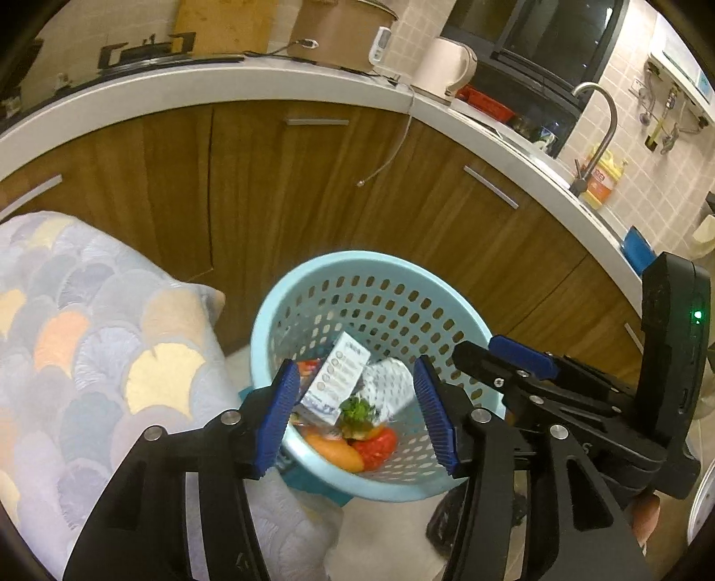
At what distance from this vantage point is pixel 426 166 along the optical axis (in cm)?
57.9

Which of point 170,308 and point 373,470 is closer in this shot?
point 170,308

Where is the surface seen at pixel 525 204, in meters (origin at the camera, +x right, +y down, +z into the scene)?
(0.338, -0.186, 0.459)

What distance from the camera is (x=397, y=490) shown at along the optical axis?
0.165 metres

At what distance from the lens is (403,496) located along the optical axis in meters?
0.164

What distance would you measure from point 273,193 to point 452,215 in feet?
1.296

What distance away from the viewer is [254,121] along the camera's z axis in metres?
0.336

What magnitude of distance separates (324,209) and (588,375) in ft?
2.050

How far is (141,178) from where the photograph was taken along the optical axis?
263 millimetres

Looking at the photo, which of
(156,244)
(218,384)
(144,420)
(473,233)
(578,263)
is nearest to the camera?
(144,420)

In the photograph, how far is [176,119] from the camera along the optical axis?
0.798ft

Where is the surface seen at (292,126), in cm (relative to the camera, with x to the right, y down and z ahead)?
(-11.1, -28.7, 39.4)

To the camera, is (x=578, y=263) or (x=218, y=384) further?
(x=578, y=263)

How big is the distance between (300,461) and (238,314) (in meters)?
0.606

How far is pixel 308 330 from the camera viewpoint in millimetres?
362

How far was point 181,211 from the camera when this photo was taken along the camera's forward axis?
0.360 m

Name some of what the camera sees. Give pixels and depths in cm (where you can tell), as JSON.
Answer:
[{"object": "white printed packet", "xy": [338, 380], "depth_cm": 35.4}, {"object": "pale blue perforated basket", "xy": [358, 268], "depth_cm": 32.8}, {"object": "patterned cushion", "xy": [90, 335]}, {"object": "orange peel", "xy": [338, 449], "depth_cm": 32.7}, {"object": "green vegetable scrap", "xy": [355, 409], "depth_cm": 33.2}, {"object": "red wrapper", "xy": [378, 445], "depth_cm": 34.8}]

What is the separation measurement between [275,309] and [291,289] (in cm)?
3.2
